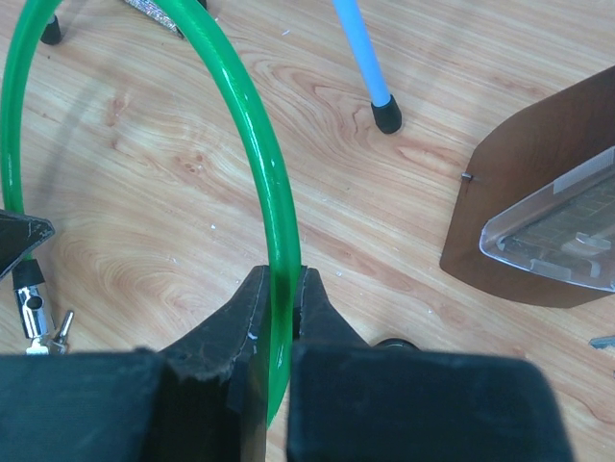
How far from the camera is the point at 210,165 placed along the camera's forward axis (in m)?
0.331

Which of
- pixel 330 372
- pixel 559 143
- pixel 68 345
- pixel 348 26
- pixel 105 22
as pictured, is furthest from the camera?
pixel 105 22

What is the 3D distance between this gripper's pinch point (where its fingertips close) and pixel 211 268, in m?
0.178

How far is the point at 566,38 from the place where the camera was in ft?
1.050

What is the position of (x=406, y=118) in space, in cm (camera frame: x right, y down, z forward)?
(7.7, -8.7, 32.1)

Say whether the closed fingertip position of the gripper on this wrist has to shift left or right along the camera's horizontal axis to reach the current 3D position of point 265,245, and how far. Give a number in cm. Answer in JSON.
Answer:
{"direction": "left", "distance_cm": 2.2}

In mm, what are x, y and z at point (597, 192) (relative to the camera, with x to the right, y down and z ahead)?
(111, -15, 160)

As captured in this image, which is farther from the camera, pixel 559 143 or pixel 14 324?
pixel 14 324

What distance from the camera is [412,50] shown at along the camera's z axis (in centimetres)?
33.1

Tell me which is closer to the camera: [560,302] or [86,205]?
[560,302]

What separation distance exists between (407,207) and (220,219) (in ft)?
0.471

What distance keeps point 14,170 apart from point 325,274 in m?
0.231

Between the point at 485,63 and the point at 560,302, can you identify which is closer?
the point at 560,302

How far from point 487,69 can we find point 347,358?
1.135 feet

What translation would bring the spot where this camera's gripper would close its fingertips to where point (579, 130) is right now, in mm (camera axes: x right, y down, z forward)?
(119, -57, 18)

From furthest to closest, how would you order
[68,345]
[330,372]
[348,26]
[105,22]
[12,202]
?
[105,22]
[68,345]
[12,202]
[348,26]
[330,372]

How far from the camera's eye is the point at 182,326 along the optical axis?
0.309 m

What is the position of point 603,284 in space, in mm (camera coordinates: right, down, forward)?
(156, 28, 220)

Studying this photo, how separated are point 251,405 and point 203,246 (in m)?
0.260

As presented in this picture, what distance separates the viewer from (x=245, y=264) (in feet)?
1.028

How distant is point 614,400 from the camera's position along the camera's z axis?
0.892ft

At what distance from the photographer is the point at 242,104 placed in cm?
12.0

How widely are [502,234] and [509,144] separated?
0.053 metres

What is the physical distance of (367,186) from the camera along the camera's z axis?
31.5 centimetres

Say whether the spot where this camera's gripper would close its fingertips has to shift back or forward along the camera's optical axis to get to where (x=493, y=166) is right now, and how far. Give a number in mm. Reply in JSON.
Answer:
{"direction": "forward", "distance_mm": 99}

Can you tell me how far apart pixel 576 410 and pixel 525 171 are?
0.176m

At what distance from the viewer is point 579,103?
0.173m
